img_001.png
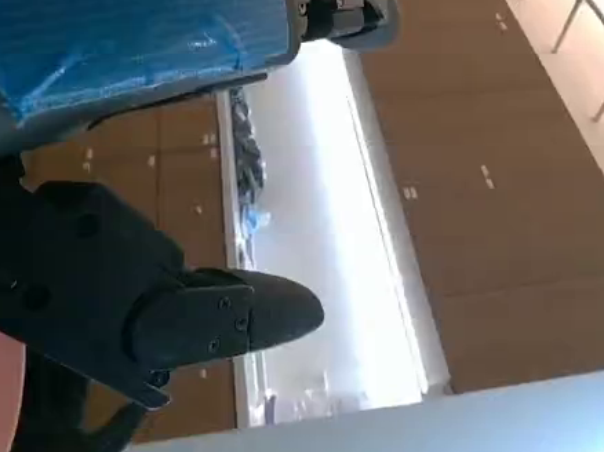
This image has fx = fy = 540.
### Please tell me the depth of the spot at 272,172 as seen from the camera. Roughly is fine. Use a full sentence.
From where the picture was taken, the spot at 272,172 is about 8 feet away.

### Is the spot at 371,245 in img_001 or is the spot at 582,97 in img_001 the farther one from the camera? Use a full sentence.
Measured from the camera, the farther of the spot at 371,245 in img_001 and the spot at 582,97 in img_001 is the spot at 582,97 in img_001.

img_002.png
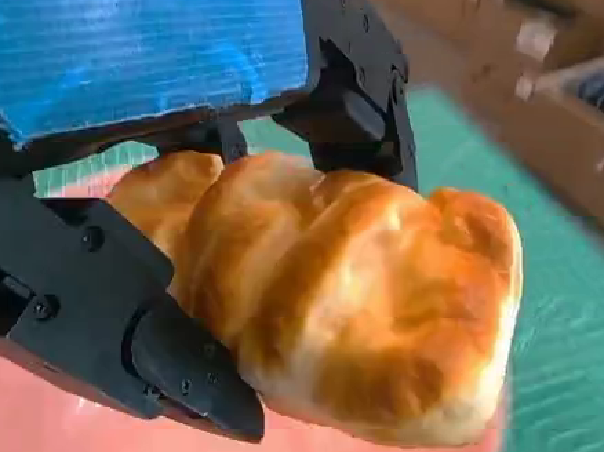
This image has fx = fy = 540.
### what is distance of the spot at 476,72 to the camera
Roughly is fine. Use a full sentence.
In this image, the depth of the spot at 476,72 is roughly 6 feet.

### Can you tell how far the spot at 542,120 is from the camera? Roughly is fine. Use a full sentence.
Seen from the camera, the spot at 542,120 lies at a depth of 5 feet.

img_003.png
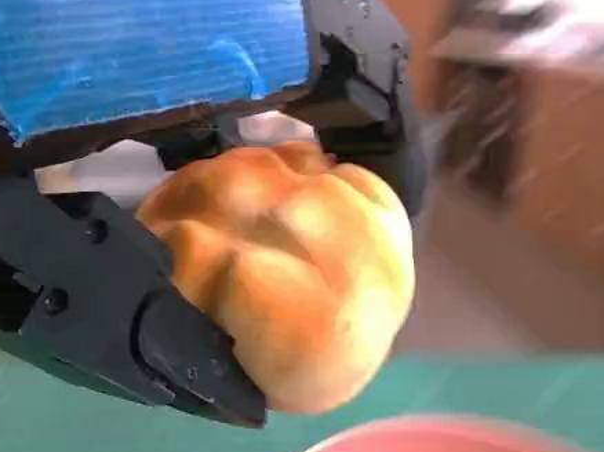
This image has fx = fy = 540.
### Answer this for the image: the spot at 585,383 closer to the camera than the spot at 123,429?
nope

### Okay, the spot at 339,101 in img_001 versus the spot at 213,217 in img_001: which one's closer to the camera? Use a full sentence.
The nearer to the camera, of the spot at 339,101 in img_001 and the spot at 213,217 in img_001, is the spot at 213,217 in img_001.

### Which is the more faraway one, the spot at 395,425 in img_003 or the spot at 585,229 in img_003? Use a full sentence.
Between the spot at 395,425 in img_003 and the spot at 585,229 in img_003, the greater distance from the camera belongs to the spot at 585,229 in img_003.

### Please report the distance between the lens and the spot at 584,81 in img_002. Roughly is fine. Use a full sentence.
The estimated depth of the spot at 584,81 in img_002 from the camera is 5 feet.

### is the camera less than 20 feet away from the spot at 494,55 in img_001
yep

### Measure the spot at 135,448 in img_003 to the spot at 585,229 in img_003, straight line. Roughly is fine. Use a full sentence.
From the spot at 135,448 in img_003 to the spot at 585,229 in img_003 it is 7 feet.

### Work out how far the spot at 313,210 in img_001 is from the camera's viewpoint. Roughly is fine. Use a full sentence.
The depth of the spot at 313,210 in img_001 is 8 feet.

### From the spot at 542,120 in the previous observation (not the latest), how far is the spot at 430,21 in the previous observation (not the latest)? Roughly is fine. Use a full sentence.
The real-world distance between the spot at 542,120 in the previous observation (not the latest) and the spot at 430,21 in the previous observation (not the latest) is approximately 3 feet.

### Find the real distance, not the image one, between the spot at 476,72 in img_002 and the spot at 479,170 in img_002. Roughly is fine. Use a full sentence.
From the spot at 476,72 in img_002 to the spot at 479,170 in img_002 it is 5 feet.

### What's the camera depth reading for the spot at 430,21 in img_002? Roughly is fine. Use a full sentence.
The camera sees the spot at 430,21 in img_002 at a depth of 7 feet.

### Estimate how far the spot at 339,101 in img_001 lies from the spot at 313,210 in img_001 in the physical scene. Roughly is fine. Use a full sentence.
Measured in 3D, the distance from the spot at 313,210 in img_001 to the spot at 339,101 in img_001 is 2 feet.

